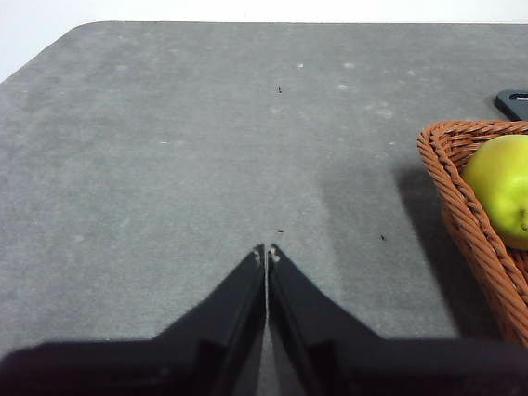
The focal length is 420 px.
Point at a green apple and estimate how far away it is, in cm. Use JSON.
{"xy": [510, 173], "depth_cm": 23.8}
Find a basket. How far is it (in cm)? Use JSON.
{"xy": [516, 279], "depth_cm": 18.9}
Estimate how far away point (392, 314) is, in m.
0.249
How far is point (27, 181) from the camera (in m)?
0.355
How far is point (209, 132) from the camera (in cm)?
42.4
